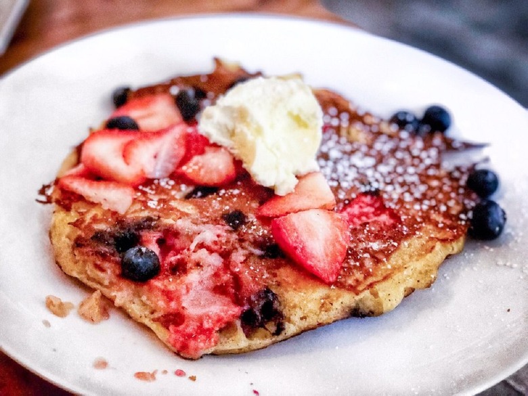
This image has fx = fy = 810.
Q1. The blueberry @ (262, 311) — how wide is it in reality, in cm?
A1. Something like 1.4 cm.

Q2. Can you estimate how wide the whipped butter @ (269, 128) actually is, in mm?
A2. 44 mm wide.

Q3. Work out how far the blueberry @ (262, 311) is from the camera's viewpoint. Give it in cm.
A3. I'd say 25.6 cm.

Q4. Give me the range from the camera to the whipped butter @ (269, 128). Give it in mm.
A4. Depth: 294 mm.

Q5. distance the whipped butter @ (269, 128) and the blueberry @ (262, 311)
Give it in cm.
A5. Close to 7.1 cm.

